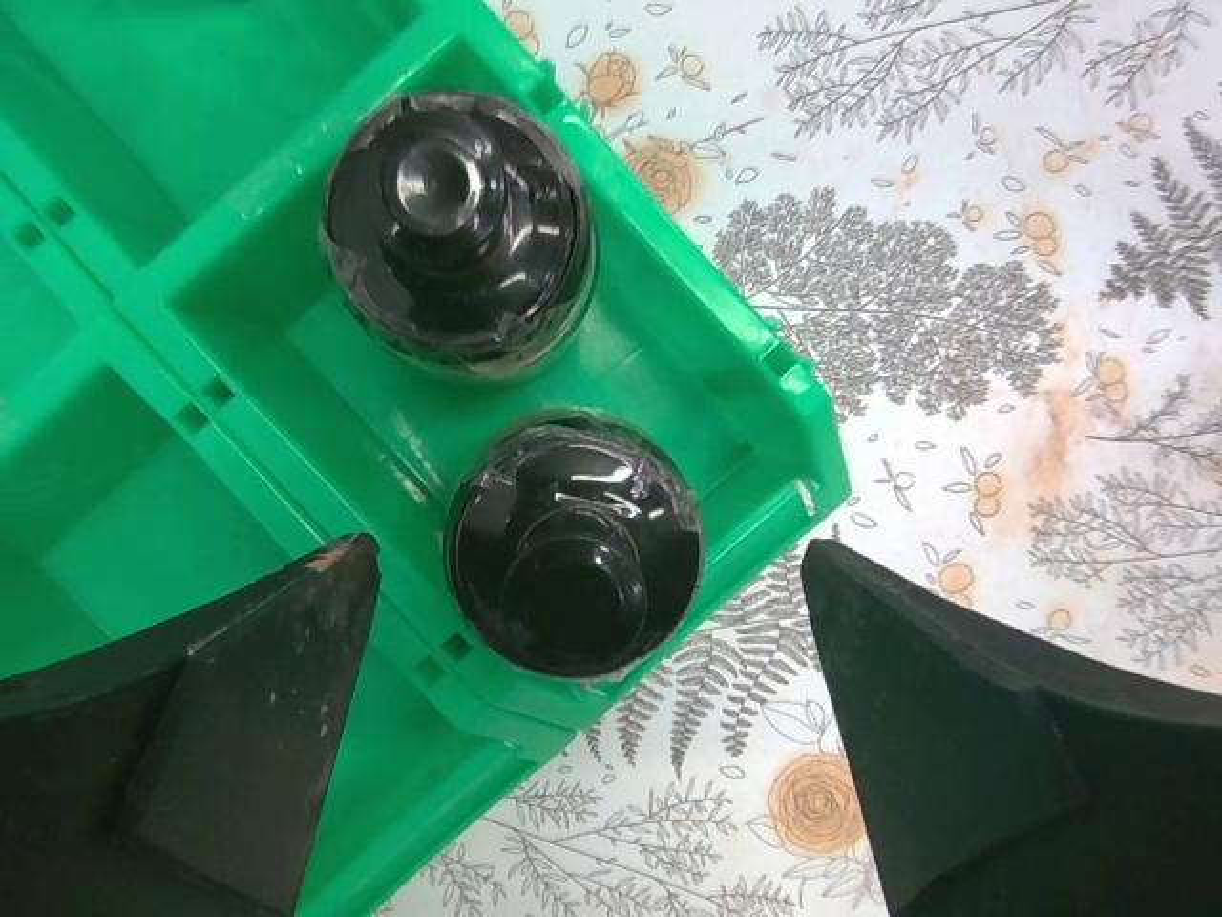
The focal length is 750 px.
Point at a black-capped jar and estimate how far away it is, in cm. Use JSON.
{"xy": [455, 224], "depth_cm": 13.6}
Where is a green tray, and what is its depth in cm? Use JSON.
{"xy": [197, 396], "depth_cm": 18.7}
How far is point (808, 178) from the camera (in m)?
0.27
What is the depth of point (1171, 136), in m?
0.27
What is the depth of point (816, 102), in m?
0.27
